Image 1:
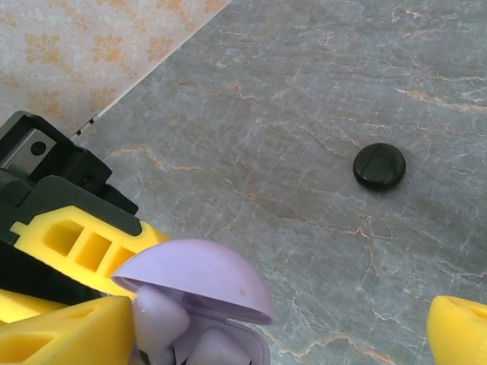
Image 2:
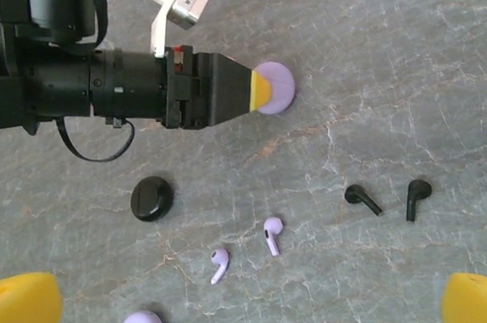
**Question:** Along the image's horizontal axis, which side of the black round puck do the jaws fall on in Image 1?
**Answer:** Left.

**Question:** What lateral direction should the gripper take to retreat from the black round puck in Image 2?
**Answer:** Right.

